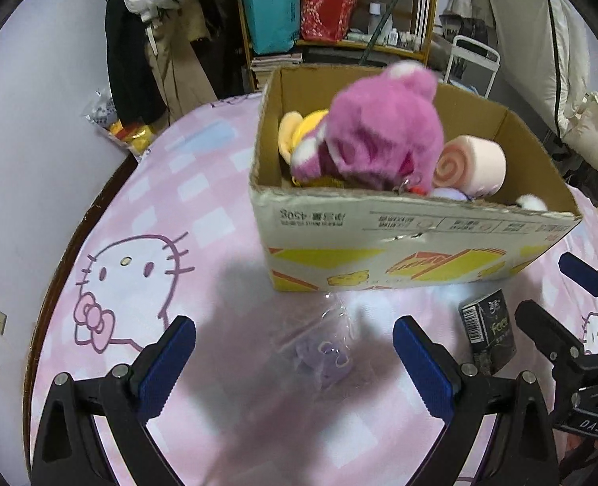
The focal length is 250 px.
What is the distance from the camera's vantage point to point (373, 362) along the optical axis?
0.507ft

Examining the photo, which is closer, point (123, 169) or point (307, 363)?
point (307, 363)

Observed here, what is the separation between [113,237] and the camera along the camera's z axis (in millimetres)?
229

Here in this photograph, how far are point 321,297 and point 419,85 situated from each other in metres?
0.149

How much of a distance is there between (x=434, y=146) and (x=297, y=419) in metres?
0.173

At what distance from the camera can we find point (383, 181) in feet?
0.268

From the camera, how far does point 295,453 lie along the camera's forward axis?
0.395ft

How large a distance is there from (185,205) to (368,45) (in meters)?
0.783

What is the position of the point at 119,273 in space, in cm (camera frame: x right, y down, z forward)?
(-18.2, 3.0, 19.8)

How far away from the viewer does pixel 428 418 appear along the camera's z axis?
126 millimetres

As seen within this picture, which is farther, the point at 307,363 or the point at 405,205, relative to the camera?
the point at 307,363

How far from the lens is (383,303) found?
17.6 centimetres

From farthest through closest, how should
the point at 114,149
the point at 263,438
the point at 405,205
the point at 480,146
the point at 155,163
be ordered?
1. the point at 114,149
2. the point at 155,163
3. the point at 480,146
4. the point at 263,438
5. the point at 405,205

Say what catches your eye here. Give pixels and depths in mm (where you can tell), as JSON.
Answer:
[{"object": "wall", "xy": [28, 148]}, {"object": "bed cover", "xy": [147, 268], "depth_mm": 198}, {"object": "cardboard box", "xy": [409, 244], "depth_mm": 114}, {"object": "pink plush bear", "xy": [382, 128], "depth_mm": 69}, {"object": "pink roll cushion", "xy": [471, 166], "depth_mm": 161}, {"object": "black tissue pack", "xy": [488, 328], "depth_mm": 138}]

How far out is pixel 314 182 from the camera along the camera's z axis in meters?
0.108

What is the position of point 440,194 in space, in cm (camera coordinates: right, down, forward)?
(11.3, -3.9, 17.0)

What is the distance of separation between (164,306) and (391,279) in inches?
7.00

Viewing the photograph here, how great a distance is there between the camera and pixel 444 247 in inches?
4.66
